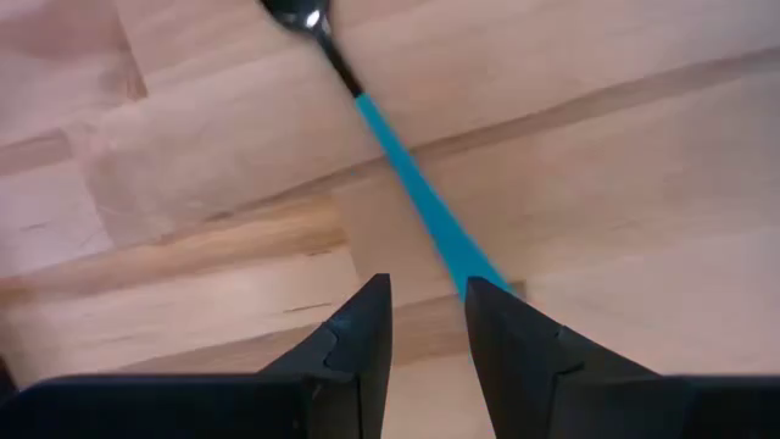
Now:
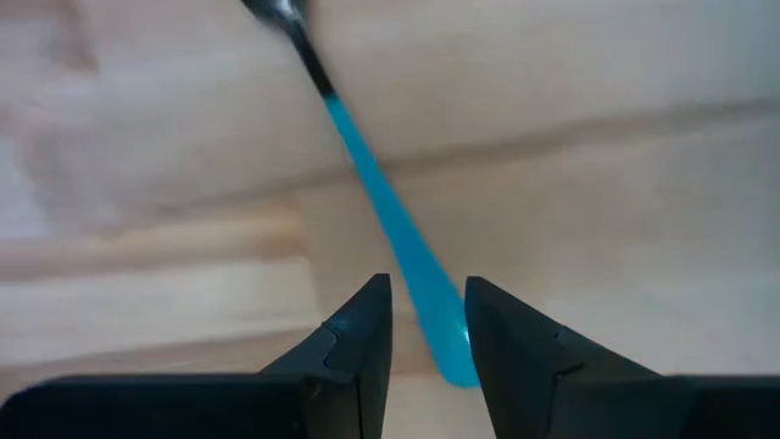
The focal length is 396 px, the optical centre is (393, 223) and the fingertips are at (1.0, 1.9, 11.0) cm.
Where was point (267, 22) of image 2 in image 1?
[293, 28]
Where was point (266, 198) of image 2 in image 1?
[304, 194]
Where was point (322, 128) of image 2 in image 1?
[352, 124]
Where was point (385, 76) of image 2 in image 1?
[407, 67]
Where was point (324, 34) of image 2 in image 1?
[347, 33]
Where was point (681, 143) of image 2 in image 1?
[691, 103]
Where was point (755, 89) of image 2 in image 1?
[758, 42]
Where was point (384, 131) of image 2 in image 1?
[411, 119]
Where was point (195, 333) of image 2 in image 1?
[248, 331]
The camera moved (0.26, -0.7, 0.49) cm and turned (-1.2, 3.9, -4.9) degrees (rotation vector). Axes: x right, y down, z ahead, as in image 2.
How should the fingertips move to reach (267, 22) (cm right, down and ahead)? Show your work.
Match in image 1: (293, 28)
Lens distortion: small
With the camera's turn undone = (293, 28) rotated by (1.2, -3.9, 4.9) degrees = (281, 5)
Disparity in y = 5 - 22 = -17 px
Pixels from centre = 5 - 223 = -218 px
Depth = (focal length · move down - pixels from centre · move ahead) / disparity = (396 · (-0.7) - (-218) · 0.49) / (-17) = (-277.2 - (-106.82)) / (-17) = -170.38 / (-17) = 10.0 cm
Right of the camera = (x - centre x) · depth / focal length = (267 - 393) · 10.0 / 396 = -3.2 cm
Down from the camera = (y - centre y) · depth / focal length = (22 - 223) · 10.0 / 396 = -5.1 cm
From the fingertips = (right, down, depth) - fingertips = (-3.2, -5.1, 10.0) - (1.0, 1.9, 11.0) = (-4.2, -7.0, -1.0) cm
Between the fingers? no
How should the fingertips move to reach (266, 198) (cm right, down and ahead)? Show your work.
Match in image 1: (304, 194)
Lens distortion: small
With the camera's turn undone = (304, 194) rotated by (1.2, -3.9, 4.9) degrees = (278, 176)
Disparity in y = 176 - 198 = -22 px
Pixels from centre = 176 - 223 = -47 px
Depth = (focal length · move down - pixels from centre · move ahead) / disparity = (396 · (-0.7) - (-47) · 0.49) / (-22) = (-277.2 - (-23.03)) / (-22) = -254.17 / (-22) = 11.6 cm
Right of the camera = (x - centre x) · depth / focal length = (266 - 393) · 11.6 / 396 = -3.7 cm
Down from the camera = (y - centre y) · depth / focal length = (198 - 223) · 11.6 / 396 = -0.7 cm
From the fingertips = (right, down, depth) - fingertips = (-3.7, -0.7, 11.6) - (1.0, 1.9, 11.0) = (-4.7, -2.6, 0.6) cm
Between the fingers? no
